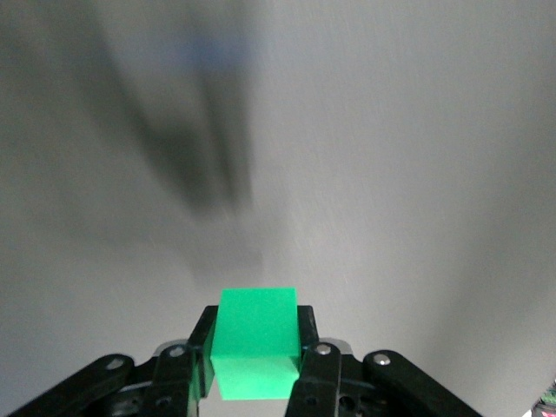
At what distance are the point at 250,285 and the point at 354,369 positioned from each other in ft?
0.420

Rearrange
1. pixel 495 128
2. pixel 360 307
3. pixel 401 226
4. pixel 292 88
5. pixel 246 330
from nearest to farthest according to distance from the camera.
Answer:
pixel 246 330, pixel 292 88, pixel 495 128, pixel 401 226, pixel 360 307

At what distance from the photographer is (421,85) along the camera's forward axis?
6.54 inches

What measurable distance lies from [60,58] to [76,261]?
11.5cm

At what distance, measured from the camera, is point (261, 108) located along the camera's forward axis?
16.1cm

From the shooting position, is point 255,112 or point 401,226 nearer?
point 255,112

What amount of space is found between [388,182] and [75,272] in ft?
0.646

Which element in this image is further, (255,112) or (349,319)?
(349,319)

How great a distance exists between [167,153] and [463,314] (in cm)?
28.1

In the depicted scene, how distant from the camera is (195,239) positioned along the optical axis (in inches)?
7.96

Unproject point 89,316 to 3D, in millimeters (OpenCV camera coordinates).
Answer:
(-130, 71, 228)

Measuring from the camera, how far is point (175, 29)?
0.449ft

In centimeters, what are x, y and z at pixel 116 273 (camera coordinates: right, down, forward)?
(-10.2, 3.8, 20.9)

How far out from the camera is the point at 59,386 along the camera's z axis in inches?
3.95

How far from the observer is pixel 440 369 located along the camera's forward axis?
1.166 ft

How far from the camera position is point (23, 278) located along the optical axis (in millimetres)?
201

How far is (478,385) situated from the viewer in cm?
39.5

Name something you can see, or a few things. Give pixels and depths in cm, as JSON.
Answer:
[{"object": "green cube", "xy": [256, 340], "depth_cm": 13.3}]
